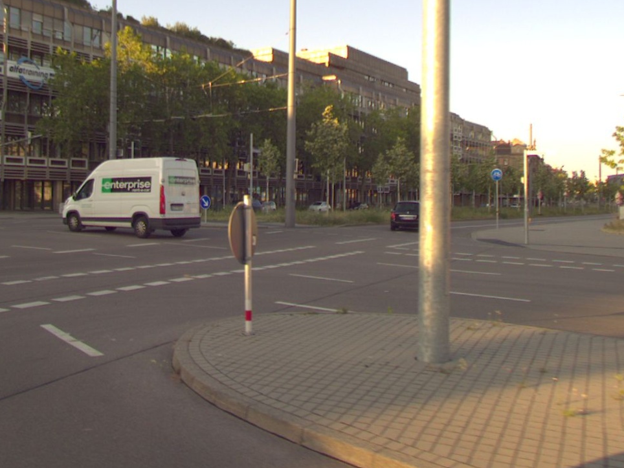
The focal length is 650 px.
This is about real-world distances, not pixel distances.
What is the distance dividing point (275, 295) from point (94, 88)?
155ft

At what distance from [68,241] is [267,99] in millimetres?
53474

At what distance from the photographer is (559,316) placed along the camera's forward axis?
9611 millimetres

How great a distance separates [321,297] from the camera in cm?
1067

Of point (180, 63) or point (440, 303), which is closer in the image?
point (440, 303)

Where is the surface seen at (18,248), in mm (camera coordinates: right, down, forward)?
(-8392, 434, 17636)

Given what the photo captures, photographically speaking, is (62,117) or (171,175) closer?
(171,175)

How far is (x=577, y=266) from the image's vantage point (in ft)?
62.3

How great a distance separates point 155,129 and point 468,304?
53.7 m

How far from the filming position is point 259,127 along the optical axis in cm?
7093

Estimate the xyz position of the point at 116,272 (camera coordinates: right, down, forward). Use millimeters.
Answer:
(-3989, 779, 12846)

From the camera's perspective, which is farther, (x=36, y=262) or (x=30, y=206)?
(x=30, y=206)

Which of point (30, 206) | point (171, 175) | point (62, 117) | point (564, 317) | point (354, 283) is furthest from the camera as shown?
point (30, 206)

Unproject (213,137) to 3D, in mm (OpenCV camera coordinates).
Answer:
(-9586, -9093, 61798)

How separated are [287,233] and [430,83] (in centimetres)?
2478

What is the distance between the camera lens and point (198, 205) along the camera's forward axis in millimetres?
21333

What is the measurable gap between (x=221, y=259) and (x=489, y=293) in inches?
291

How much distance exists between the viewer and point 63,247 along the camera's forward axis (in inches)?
727

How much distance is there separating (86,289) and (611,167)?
34204 millimetres

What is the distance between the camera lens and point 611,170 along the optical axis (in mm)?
37788

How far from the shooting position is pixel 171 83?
2404 inches

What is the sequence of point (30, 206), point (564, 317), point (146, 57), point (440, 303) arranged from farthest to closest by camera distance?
point (30, 206), point (146, 57), point (440, 303), point (564, 317)

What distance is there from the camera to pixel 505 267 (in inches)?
697
